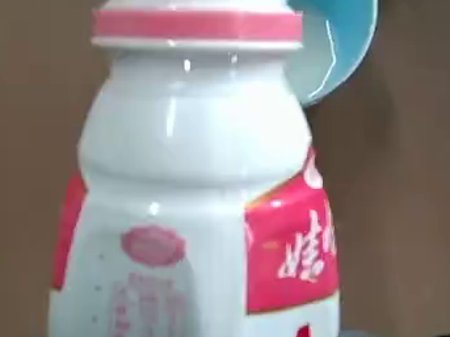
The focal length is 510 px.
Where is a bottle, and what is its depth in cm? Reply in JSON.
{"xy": [193, 303], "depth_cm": 8.3}
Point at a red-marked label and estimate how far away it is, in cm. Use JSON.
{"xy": [289, 231], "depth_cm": 8.8}
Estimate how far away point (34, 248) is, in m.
0.265
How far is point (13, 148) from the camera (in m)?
0.272
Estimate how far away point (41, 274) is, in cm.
26.4
